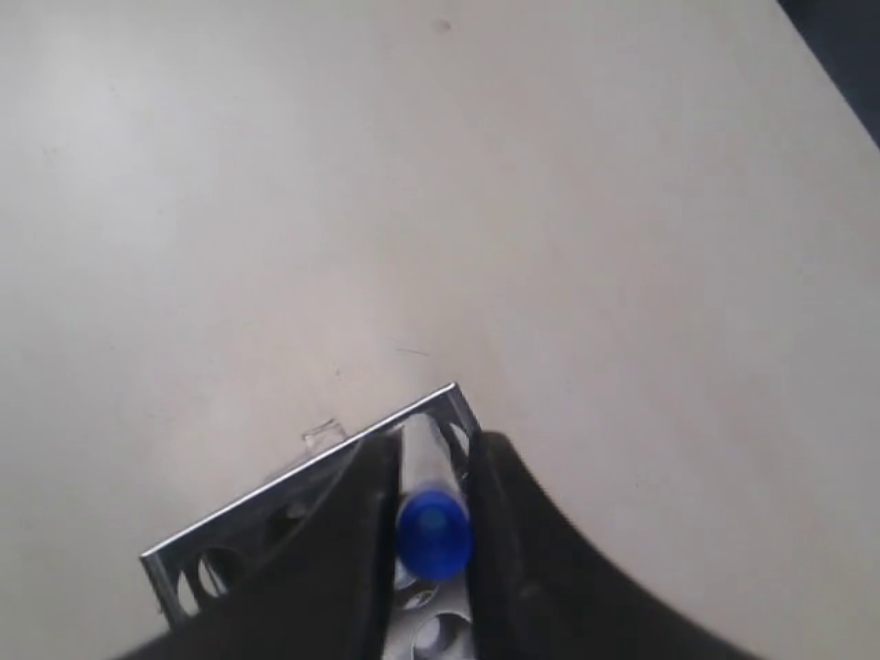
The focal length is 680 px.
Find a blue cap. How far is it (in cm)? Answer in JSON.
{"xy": [435, 539], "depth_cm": 10.4}
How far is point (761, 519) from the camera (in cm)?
32.6
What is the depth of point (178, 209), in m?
0.320
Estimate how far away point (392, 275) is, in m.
0.328
